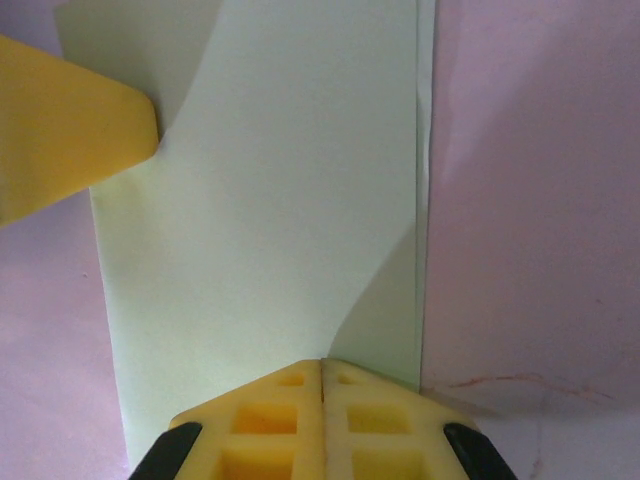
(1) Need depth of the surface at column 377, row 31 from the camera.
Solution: 69 mm.
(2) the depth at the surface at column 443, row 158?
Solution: 69 mm.
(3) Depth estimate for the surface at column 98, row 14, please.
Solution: 99 mm.
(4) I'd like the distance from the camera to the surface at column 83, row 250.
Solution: 126 mm.
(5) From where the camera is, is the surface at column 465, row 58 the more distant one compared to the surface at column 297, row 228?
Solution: No.
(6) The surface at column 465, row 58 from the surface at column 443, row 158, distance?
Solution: 16 mm.
